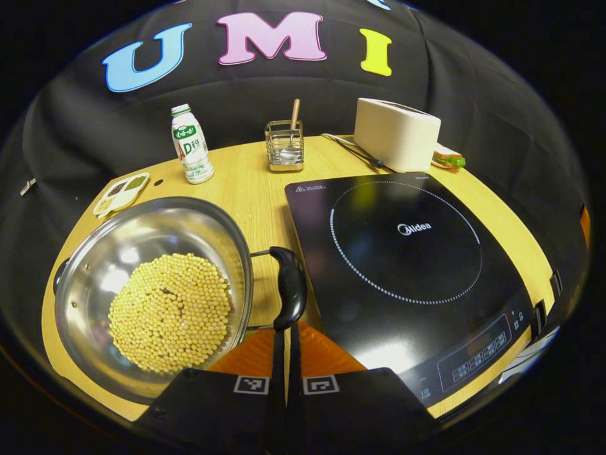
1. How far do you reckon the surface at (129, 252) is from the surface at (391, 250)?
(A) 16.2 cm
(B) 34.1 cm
B
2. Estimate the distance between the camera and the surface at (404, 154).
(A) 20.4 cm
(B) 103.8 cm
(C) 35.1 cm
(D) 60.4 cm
C
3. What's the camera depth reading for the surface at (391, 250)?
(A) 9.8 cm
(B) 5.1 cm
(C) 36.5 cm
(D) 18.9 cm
D
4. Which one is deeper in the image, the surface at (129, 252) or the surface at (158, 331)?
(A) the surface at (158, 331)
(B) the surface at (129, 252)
B
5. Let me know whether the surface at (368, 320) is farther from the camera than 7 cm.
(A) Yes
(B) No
A
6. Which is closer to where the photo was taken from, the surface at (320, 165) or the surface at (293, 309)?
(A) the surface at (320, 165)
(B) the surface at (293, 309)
B
